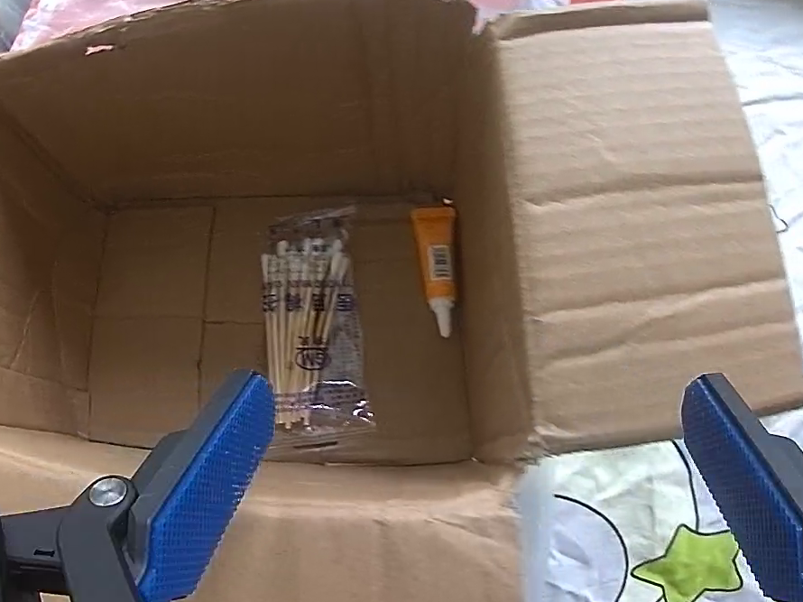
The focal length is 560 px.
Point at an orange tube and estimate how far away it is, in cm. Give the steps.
Pixel: (437, 267)
Endpoints: (432, 206), (435, 320)
Size in the image = √((435 - 432)² + (320 - 206)²) = 114 px
Actual size ≈ 6.5 cm
Depth = focal length · actual size / size in the image = 560 · 6.5 / 114 = 31.9 cm
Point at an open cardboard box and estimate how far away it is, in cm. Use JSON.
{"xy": [635, 186], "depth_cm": 15.6}
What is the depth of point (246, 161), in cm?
27.9
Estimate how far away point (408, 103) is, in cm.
24.6
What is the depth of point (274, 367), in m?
0.271
